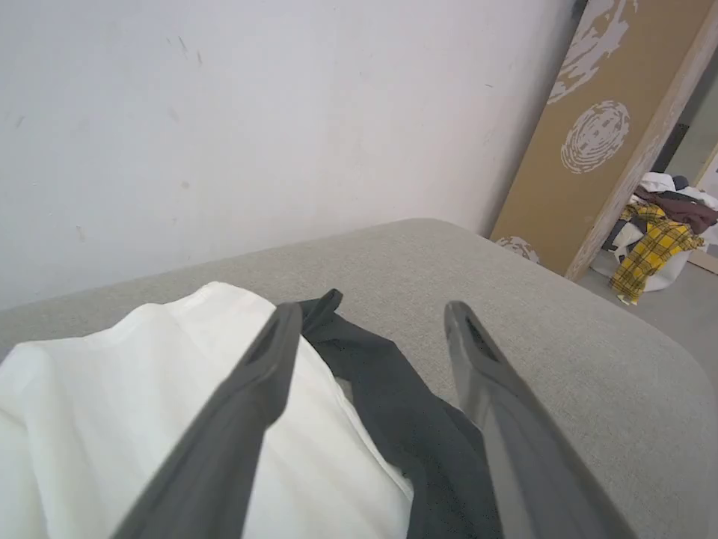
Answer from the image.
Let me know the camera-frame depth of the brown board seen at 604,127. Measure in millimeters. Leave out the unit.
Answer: 812
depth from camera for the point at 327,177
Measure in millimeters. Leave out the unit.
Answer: 652
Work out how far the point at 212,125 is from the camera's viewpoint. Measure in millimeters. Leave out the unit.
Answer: 481
